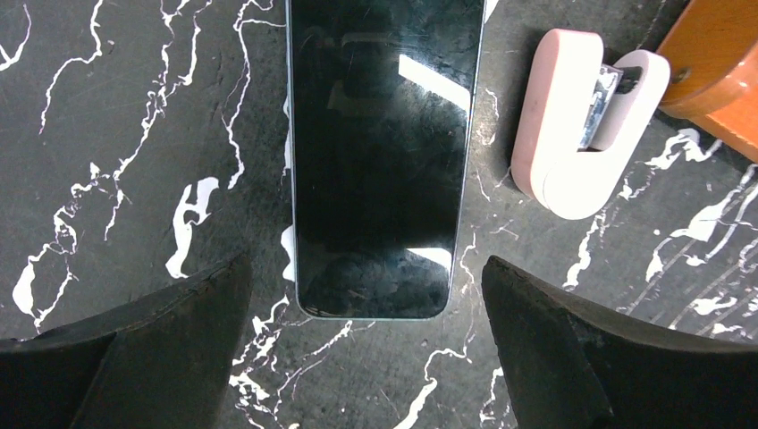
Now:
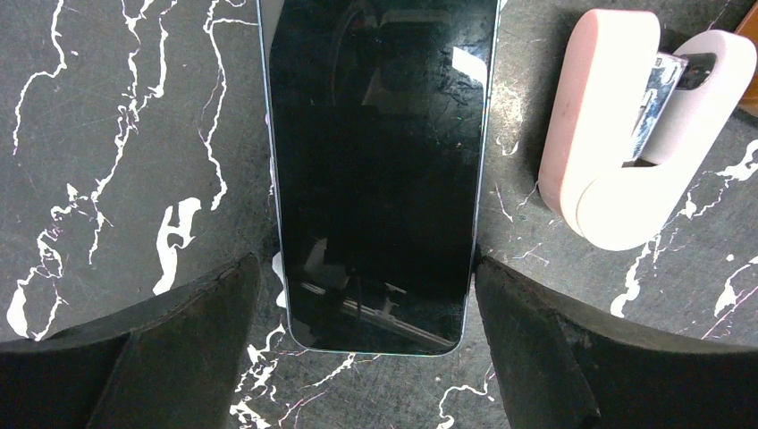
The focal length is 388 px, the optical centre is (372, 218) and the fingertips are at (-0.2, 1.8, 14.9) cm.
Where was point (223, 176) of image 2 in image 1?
[242, 158]
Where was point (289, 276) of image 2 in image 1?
[298, 249]
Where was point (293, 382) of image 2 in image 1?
[294, 352]
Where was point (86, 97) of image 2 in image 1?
[117, 82]
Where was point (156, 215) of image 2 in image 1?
[175, 193]
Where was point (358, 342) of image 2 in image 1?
[359, 308]
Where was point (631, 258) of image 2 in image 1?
[583, 233]
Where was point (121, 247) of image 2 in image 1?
[137, 223]
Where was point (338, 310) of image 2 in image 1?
[341, 280]
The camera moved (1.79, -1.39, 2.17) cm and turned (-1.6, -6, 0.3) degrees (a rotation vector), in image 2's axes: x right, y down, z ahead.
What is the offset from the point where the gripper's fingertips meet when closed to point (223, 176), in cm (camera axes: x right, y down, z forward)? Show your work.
Same point in image 1: (242, 158)
Lens distortion: small
Corrected for the turn = (242, 158) rotated by (1.6, 6, -0.3) degrees = (285, 149)
Disparity in x = 285 - 223 = 62 px
Pixels from centre = 285 - 372 = -87 px
Depth = (focal length * move right - pixels from centre * move ahead) / disparity = (388 * 1.79 - (-87) * 2.17) / 62 = (694.52 - (-188.79)) / 62 = 883.31 / 62 = 14.2 cm
Right of the camera = (x - centre x) * depth / focal length = (223 - 372) * 14.2 / 388 = -5.5 cm
Down from the camera = (y - centre y) * depth / focal length = (176 - 218) * 14.2 / 388 = -1.5 cm
Offset = (right, down, depth) - fingertips = (-5.5, -1.5, 14.2) - (-0.2, 1.8, 14.9) = (-5.3, -3.3, -0.7) cm
Would the fingertips close on that exact spot? no
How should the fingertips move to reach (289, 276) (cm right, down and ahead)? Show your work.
Same point in image 1: (298, 249)
Lens distortion: small
Corrected for the turn = (298, 249) rotated by (1.6, 6, -0.3) degrees = (340, 238)
Disparity in x = 340 - 289 = 51 px
Pixels from centre = 340 - 372 = -32 px
Depth = (focal length * move right - pixels from centre * move ahead) / disparity = (388 * 1.79 - (-32) * 2.17) / 51 = (694.52 - (-69.44)) / 51 = 763.96 / 51 = 15.0 cm
Right of the camera = (x - centre x) * depth / focal length = (289 - 372) * 15.0 / 388 = -3.2 cm
Down from the camera = (y - centre y) * depth / focal length = (276 - 218) * 15.0 / 388 = 2.2 cm
Offset = (right, down, depth) - fingertips = (-3.2, 2.2, 15.0) - (-0.2, 1.8, 14.9) = (-3.0, 0.4, 0.1) cm
Would the fingertips close on that exact spot? maybe
